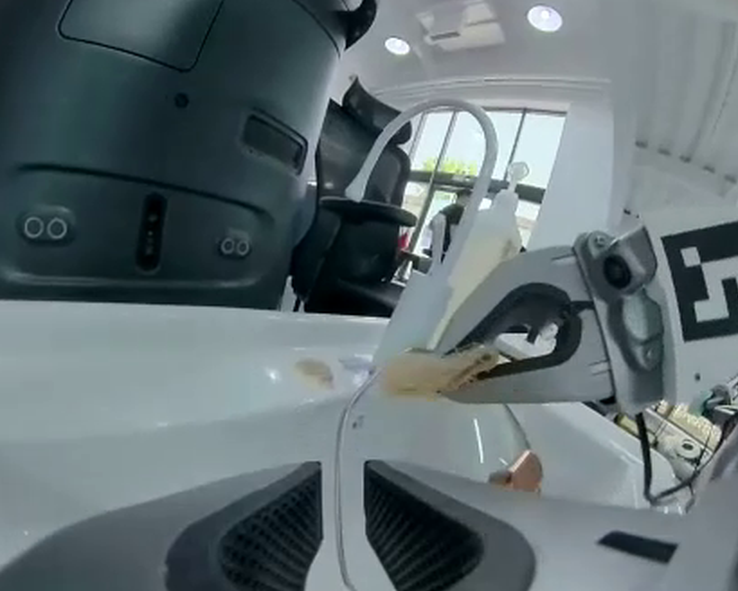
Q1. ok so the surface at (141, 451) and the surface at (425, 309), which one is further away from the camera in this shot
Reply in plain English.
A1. The surface at (425, 309) lies farther out.

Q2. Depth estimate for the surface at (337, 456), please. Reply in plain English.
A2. About 22.7 cm.

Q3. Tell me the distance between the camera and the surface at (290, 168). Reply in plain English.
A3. Roughly 40.2 cm from the viewpoint.

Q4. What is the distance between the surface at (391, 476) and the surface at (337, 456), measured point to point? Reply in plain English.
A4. Around 17.1 cm, point to point.

